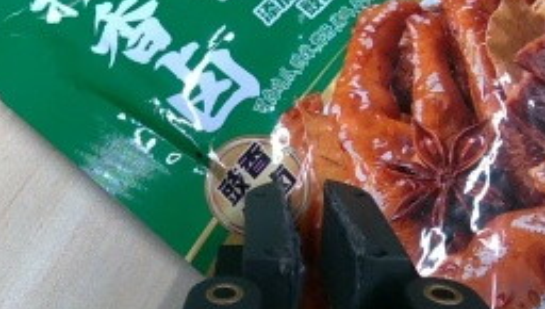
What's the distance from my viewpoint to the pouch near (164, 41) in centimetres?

12.6 centimeters

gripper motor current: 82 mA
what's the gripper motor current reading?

82 mA

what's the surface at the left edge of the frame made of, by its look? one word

Wood

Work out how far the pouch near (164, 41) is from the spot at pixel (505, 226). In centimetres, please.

9.8 centimeters

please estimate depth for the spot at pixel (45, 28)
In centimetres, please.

12.9 centimeters

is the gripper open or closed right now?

It's slightly open, with a narrow gap between the jaws.

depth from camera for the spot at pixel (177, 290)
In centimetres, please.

11.3 centimeters

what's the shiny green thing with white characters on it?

It's a plastic food package with a picture of braised meat and star anise on it.

